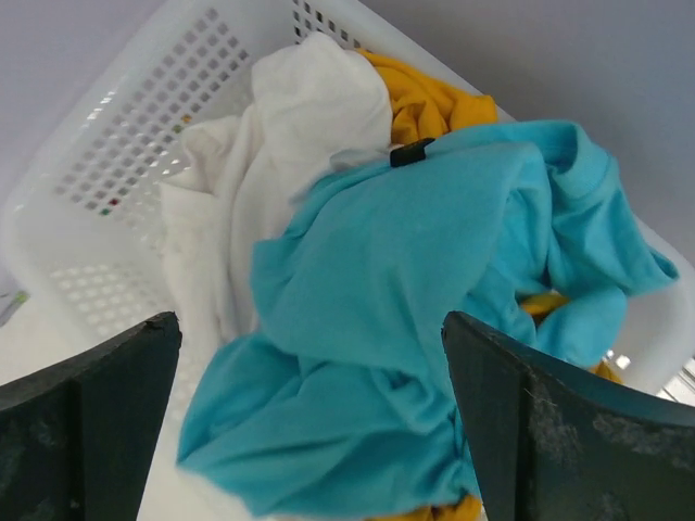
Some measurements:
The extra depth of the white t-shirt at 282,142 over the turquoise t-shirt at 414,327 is 77 millimetres.
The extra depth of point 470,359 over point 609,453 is 59 millimetres.
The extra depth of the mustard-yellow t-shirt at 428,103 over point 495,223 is 39 millimetres.
